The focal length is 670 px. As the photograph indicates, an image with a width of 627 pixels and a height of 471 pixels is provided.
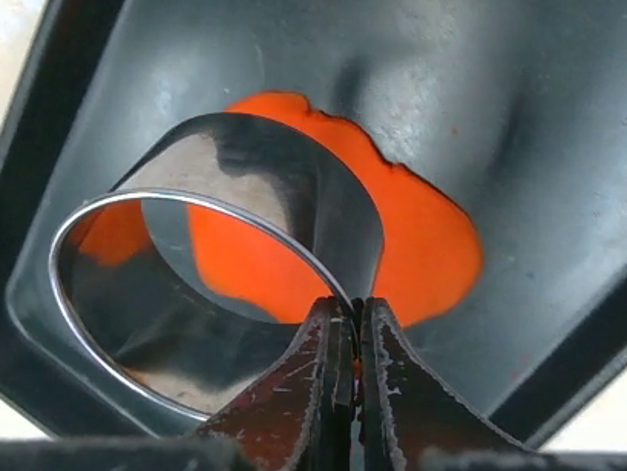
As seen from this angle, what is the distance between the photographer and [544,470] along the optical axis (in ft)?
0.106

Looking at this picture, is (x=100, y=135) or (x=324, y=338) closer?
(x=324, y=338)

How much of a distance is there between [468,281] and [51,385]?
0.218m

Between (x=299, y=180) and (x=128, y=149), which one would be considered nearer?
(x=299, y=180)

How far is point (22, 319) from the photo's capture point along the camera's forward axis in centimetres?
34.6

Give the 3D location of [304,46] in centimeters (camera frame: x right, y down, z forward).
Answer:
(-0.3, -6.9, 24.1)

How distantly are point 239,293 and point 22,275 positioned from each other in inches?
4.71

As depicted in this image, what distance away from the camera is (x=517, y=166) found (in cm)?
22.7

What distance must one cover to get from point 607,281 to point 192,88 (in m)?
0.173

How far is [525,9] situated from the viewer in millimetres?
209

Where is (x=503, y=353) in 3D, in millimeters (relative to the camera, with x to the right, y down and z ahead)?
(75, 46, 255)

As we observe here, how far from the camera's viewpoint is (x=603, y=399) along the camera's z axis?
248 millimetres

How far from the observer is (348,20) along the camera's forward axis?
0.760ft

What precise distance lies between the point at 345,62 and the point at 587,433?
172 mm

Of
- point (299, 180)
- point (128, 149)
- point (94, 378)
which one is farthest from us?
point (94, 378)

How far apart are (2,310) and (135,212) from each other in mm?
212

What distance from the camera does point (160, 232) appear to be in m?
0.296

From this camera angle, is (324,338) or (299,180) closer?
(324,338)

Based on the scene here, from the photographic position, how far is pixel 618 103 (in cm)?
20.8

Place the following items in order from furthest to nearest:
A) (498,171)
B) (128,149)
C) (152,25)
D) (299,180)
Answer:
(128,149)
(152,25)
(498,171)
(299,180)

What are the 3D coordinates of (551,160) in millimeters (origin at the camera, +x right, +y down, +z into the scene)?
(82, -26, 222)

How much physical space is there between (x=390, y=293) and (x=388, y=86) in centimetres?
8.1

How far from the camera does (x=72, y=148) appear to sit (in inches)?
11.69
